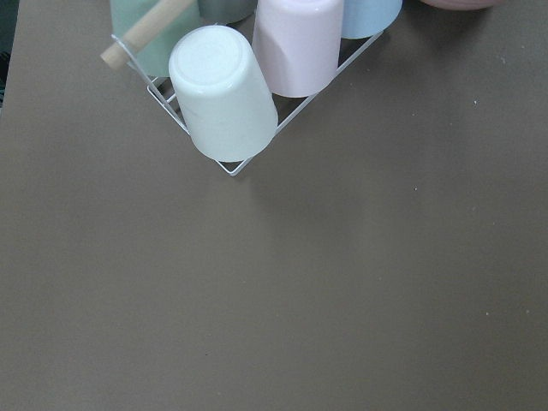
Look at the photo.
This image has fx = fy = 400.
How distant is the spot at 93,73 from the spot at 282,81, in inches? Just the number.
9.5
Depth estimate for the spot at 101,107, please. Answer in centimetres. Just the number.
43.1
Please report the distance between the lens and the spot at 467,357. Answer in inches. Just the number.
14.9
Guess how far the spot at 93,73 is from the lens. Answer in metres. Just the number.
0.436
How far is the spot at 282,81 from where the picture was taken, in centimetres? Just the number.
31.9
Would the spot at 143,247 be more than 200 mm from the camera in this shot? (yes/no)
Yes
